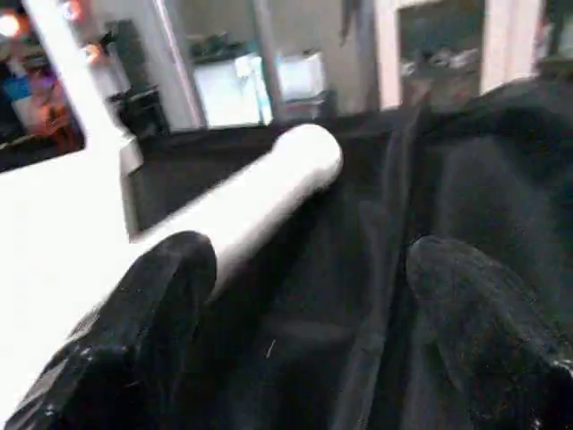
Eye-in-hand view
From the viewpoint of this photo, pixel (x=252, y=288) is 226 millimeters away.
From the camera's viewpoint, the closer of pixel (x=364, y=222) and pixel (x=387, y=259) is pixel (x=387, y=259).
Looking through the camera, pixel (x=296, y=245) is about 256 millimeters away.
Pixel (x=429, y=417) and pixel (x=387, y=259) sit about 100 millimeters from each other.
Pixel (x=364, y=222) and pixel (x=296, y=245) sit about 53 millimeters from each other.
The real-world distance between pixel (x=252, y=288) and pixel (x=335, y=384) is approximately 86 millimeters.
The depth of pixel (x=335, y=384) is 159 millimeters.
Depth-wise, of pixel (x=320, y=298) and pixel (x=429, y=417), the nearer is pixel (x=429, y=417).
